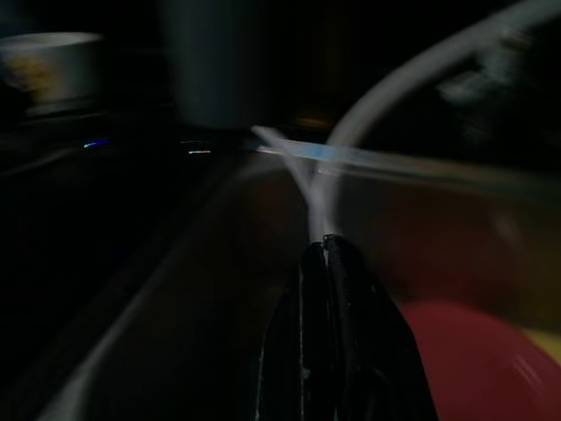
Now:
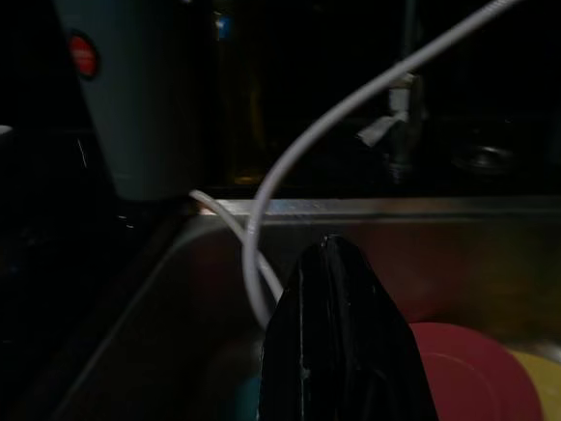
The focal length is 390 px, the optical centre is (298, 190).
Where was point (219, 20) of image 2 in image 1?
out of view
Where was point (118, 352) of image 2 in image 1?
[176, 270]
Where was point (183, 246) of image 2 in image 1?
[243, 180]
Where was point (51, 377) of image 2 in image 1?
[120, 280]
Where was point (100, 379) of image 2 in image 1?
[160, 292]
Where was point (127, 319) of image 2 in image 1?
[187, 240]
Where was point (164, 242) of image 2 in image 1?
[225, 173]
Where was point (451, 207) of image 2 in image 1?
[525, 183]
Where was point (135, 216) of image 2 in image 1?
[199, 143]
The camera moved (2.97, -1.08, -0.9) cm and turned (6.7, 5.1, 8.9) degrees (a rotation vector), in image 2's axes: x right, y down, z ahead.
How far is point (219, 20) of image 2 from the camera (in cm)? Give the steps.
Same point in image 1: out of view, so can't triangulate
Depth by eye ≈ 40.6 cm
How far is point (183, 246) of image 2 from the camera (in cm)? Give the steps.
Same point in image 1: (243, 180)
Lens distortion: small
Without the rotation = (243, 180) rotated by (-6.7, -5.1, -8.9) degrees = (209, 237)
Parallax in x = 209 - 183 = 26 px
Pixels from centre = 209 - 298 = -89 px
Depth = (focal length · move right - pixels from centre · move ahead) / parallax = (390 · 2.97 - (-89) · (-0.9)) / 26 = (1158.3 - 80.1) / 26 = 1078.2 / 26 = 41.5 cm
